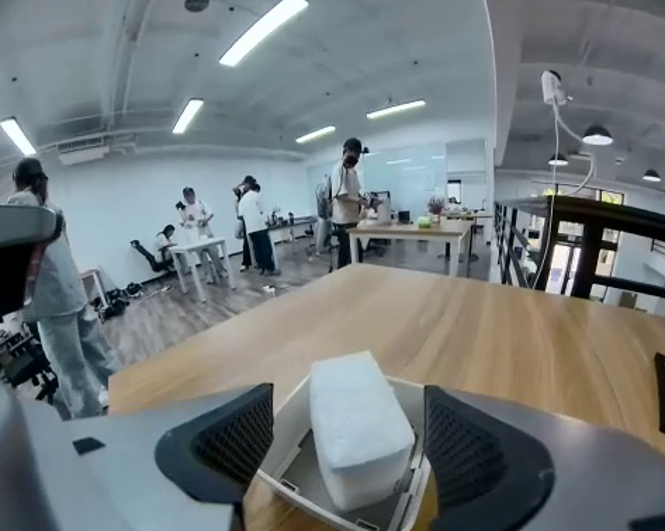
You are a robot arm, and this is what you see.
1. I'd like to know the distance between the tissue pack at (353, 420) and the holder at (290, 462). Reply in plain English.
Straight-line distance, the tissue pack at (353, 420) to the holder at (290, 462): 0.4 feet.
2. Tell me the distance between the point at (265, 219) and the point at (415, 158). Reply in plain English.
The straight-line distance between the point at (265, 219) and the point at (415, 158) is 11.8 feet.
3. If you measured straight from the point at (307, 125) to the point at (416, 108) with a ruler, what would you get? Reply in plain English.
Measured point to point, the point at (307, 125) and the point at (416, 108) are 9.8 feet apart.
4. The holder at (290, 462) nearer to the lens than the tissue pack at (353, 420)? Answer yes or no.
No
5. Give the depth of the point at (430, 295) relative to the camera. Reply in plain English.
The camera is separated from the point at (430, 295) by 1.6 feet.
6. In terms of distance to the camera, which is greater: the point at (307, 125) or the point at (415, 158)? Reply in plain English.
Comparing how far the point at (307, 125) and the point at (415, 158) are from the camera, the farther is the point at (307, 125).
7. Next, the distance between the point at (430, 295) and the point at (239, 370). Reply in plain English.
The point at (239, 370) lies at a distance from the point at (430, 295) of about 1.4 feet.
